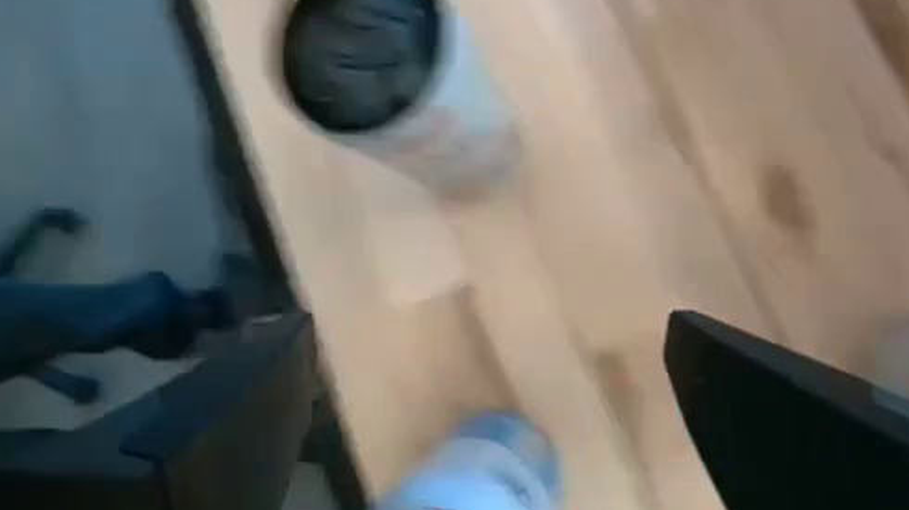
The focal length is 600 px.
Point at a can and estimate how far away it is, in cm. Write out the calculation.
Pixel: (386, 82)
Edges: (334, 140), (467, 26)
Span in the image = √((467 - 334)² + (140 - 26)²) = 175 px
True span ≈ 5.3 cm
Depth = focal length × true span / span in the image = 600 × 5.3 / 175 = 18.2 cm
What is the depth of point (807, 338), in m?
0.28
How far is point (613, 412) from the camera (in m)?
0.30
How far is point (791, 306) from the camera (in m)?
0.28
